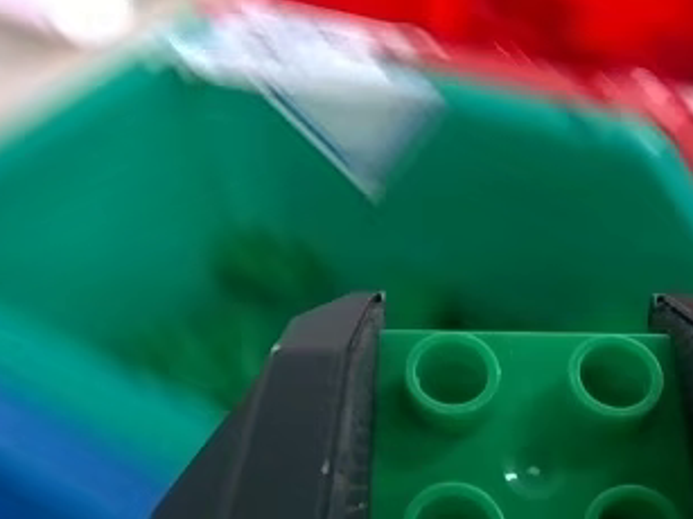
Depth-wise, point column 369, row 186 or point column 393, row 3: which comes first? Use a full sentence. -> Of point column 369, row 186 and point column 393, row 3, the shallower in depth is point column 369, row 186.
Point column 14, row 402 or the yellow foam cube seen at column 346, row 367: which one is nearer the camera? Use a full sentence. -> I can't spot any yellow foam cube.
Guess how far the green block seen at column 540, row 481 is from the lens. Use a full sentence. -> The green block seen at column 540, row 481 lies at roughly 78 mm from the camera.
